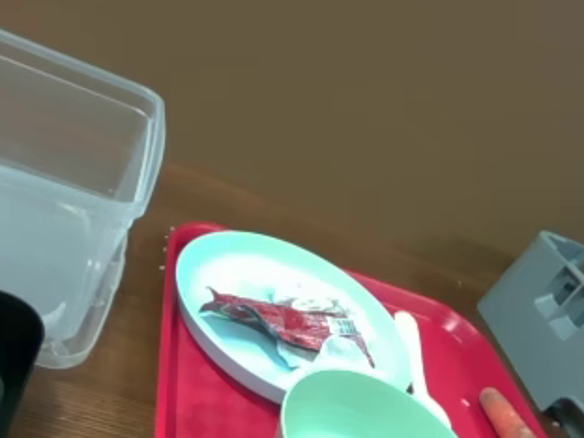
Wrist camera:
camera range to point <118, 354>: 345 millimetres
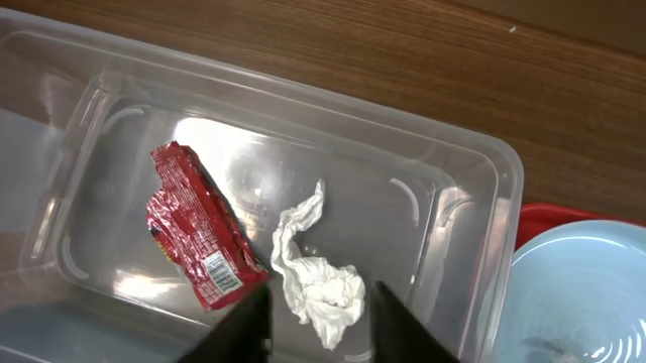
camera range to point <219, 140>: 271 millimetres
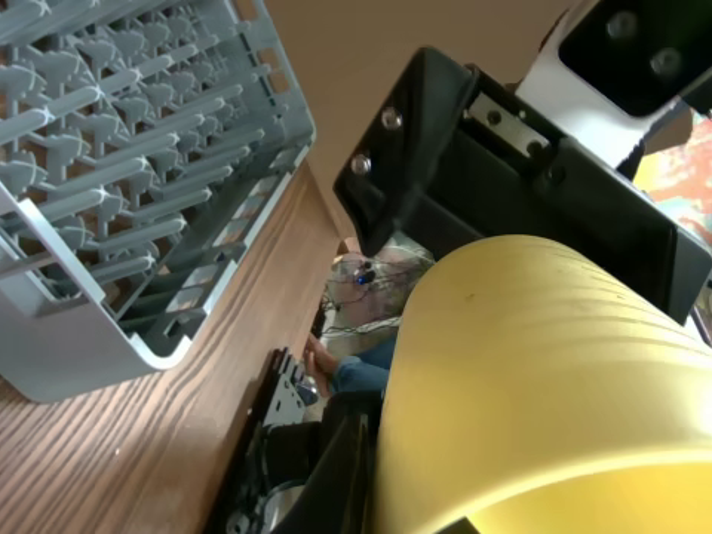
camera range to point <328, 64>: 804 millimetres
